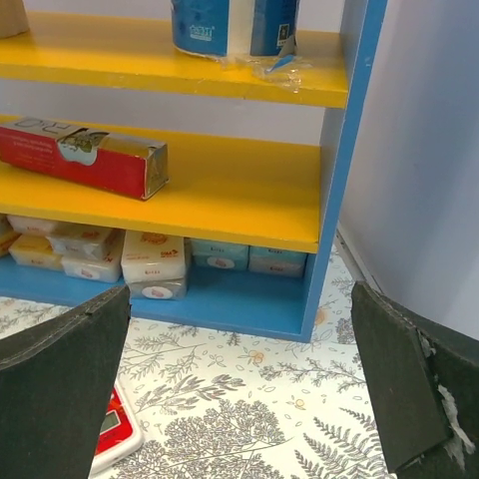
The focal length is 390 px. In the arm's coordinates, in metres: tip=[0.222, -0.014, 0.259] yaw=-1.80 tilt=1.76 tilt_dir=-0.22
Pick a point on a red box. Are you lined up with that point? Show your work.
Red box: pixel (127, 165)
Going straight down, the gripper lands: below the picture
Error right in the picture ≈ -0.110 m
Error up in the picture ≈ 0.234 m
Picture right, in the arm's axes = (cos(yaw), sin(yaw)) = (cos(-1.80), sin(-1.80)) = (-0.227, -0.974)
Picture up, in the arm's axes = (-sin(yaw), cos(yaw)) = (0.974, -0.227)
Move = error right × picture right + error up × picture up = -0.110 × (-0.227, -0.974) + 0.234 × (0.974, -0.227) = (0.253, 0.054) m
Goal = tip + move = (0.222, -0.014) + (0.253, 0.054) = (0.475, 0.040) m
Length of the move = √(0.253² + 0.054²) = 0.259 m
Lined up (within 0.02 m)? 0.259 ≥ 0.02, so no
